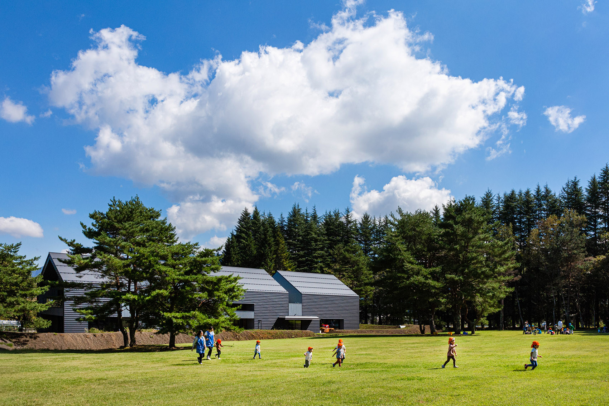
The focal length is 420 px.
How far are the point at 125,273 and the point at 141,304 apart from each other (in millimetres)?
3016

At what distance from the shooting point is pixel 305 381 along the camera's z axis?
49.3 ft

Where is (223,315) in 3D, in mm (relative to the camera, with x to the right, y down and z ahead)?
(-6008, 8302, 31438)

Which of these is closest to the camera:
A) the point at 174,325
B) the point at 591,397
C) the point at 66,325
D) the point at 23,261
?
the point at 591,397

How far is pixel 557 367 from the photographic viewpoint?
57.7ft

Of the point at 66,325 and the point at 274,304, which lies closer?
the point at 66,325

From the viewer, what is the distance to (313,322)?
58.5 m

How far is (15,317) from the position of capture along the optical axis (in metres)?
33.0

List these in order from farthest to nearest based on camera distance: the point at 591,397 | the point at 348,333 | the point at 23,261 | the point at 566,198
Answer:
1. the point at 566,198
2. the point at 348,333
3. the point at 23,261
4. the point at 591,397

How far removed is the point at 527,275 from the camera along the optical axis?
6269 centimetres

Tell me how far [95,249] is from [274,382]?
24333 mm

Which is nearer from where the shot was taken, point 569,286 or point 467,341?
point 467,341

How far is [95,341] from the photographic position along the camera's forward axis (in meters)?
34.9

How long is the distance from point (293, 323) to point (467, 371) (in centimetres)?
4220

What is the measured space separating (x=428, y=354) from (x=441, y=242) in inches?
857

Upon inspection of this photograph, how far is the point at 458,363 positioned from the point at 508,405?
984 cm

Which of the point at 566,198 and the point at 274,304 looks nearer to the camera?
the point at 274,304

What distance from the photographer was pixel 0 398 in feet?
40.7

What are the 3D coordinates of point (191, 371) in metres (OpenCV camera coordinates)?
(-4.85, 7.21, 18.22)

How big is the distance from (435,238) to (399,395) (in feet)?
119

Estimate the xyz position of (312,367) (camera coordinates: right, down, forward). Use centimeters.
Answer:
(35, 755, 1948)

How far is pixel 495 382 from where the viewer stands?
1446 centimetres

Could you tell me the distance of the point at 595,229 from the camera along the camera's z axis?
65.3 meters
